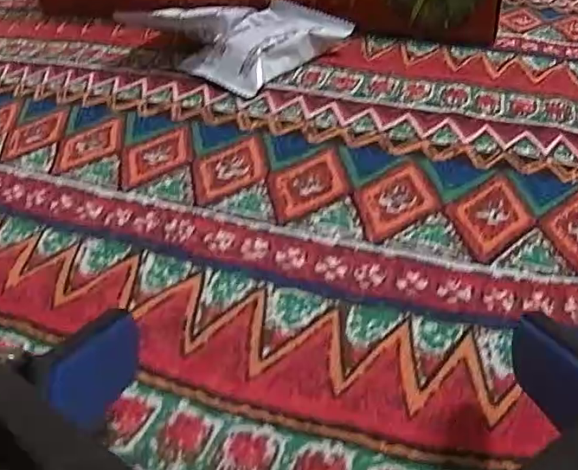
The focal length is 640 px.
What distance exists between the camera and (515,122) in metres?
0.277

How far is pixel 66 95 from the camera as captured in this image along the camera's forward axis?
32.4 cm

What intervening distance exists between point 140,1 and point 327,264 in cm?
26.6

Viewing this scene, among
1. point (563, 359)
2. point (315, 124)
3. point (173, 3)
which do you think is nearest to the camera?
point (563, 359)

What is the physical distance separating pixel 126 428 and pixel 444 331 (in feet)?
0.314

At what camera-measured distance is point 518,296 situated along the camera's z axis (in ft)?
0.643

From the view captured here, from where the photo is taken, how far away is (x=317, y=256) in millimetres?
217

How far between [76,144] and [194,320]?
130 millimetres

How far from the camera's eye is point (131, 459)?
0.159 m

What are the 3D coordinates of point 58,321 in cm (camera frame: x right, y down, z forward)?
(-7.5, 2.9, 20.0)

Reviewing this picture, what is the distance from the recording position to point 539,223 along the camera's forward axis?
22.3cm

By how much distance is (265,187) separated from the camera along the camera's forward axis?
0.822 feet

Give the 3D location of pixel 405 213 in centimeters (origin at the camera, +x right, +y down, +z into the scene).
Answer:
(4.2, -0.8, 23.2)

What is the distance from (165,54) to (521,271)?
0.792 ft

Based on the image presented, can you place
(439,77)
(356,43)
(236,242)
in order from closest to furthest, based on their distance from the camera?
(236,242)
(439,77)
(356,43)

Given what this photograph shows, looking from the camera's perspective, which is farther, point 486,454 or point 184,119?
point 184,119

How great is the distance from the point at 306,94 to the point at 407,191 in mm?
91

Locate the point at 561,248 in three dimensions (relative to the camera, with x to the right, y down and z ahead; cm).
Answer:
(9.5, 0.6, 21.1)

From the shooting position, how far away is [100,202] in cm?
24.9

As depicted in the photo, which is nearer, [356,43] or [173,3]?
[356,43]

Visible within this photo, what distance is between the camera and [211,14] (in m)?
0.329

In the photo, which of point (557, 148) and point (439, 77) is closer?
point (557, 148)

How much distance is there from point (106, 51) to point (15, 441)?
333 mm
